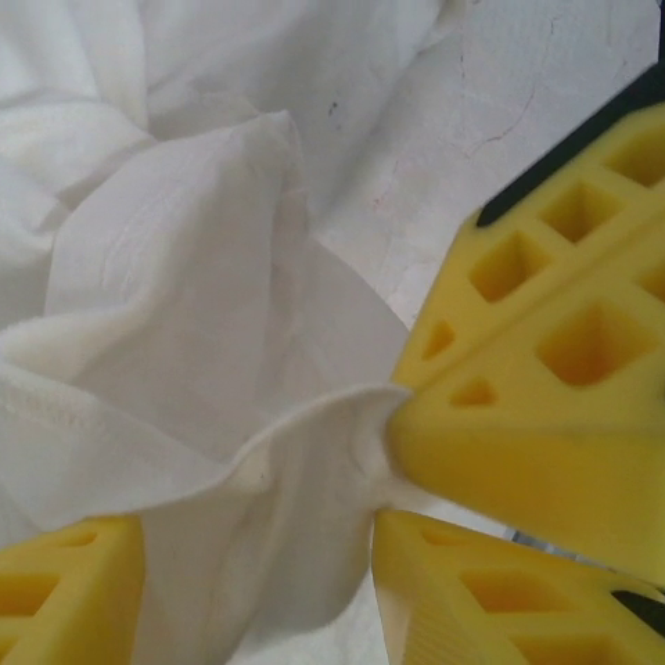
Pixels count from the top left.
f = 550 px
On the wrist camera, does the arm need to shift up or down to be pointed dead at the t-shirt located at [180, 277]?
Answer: up
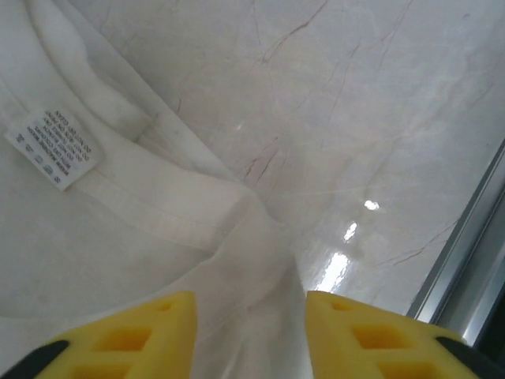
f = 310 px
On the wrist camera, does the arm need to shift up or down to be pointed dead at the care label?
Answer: up
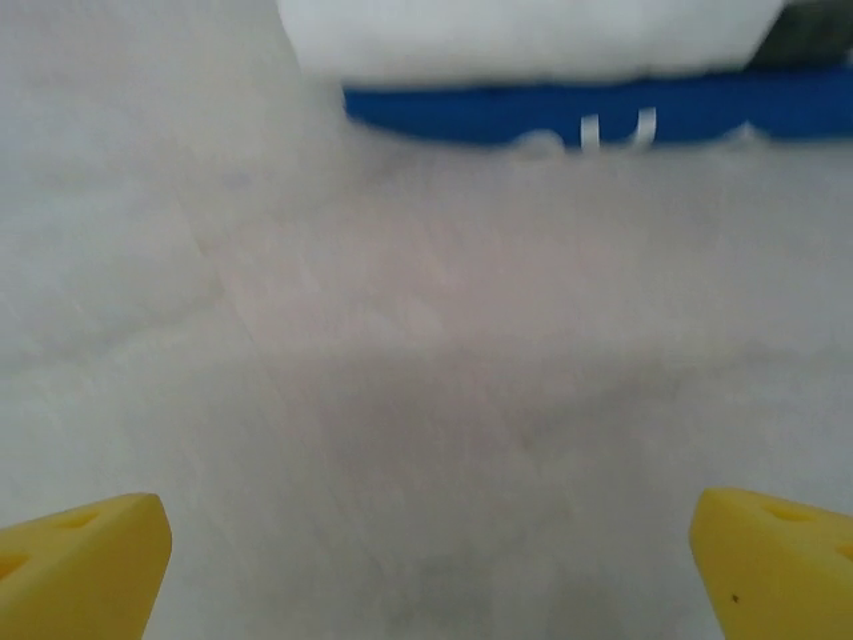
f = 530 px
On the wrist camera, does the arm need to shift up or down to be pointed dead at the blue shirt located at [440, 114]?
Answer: up
